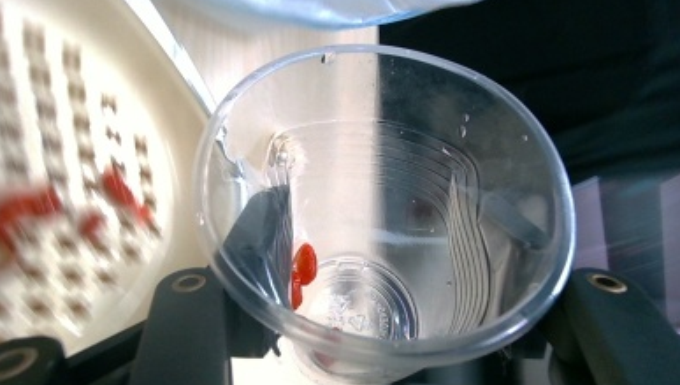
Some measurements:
(1) Can you tell how far the point at (x=55, y=57) is from the camera?
A: 27.7 centimetres
B: 12.7 centimetres
C: 5.8 centimetres
D: 2.7 centimetres
Solution: B
(2) Guess how far the point at (x=598, y=345) is from the lens.
A: 3.7 centimetres
B: 5.9 centimetres
C: 2.4 centimetres
Solution: B
(3) Of the point at (x=164, y=106) and the point at (x=584, y=102), which has the smaller depth?
A: the point at (x=584, y=102)
B: the point at (x=164, y=106)
Solution: B
(4) For the point at (x=62, y=232) and the point at (x=185, y=118), whose distance to the camera is larger?
A: the point at (x=62, y=232)
B: the point at (x=185, y=118)
Solution: B
(5) What depth would a depth sensor at the camera report for the point at (x=32, y=306)?
A: 22.7 centimetres
B: 11.9 centimetres
Solution: B
(6) Q: distance between the point at (x=185, y=118) and the point at (x=32, y=306)?
A: 17.3 centimetres
B: 8.1 centimetres
C: 79.0 centimetres
D: 37.0 centimetres
Solution: B
